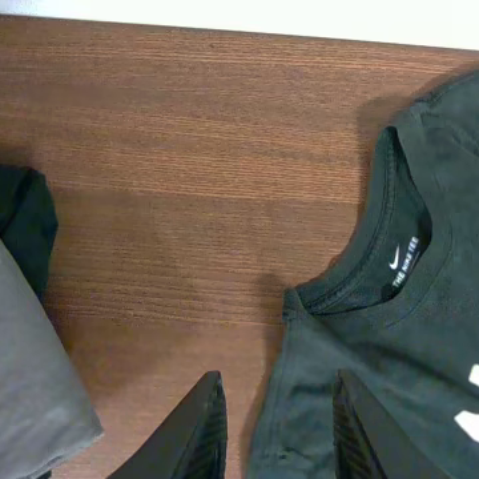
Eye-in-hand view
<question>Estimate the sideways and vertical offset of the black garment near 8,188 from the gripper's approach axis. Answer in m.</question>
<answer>left by 0.196 meters / down by 0.029 meters</answer>
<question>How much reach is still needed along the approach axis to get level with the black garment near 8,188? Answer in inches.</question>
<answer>approx. 8.7 inches</answer>
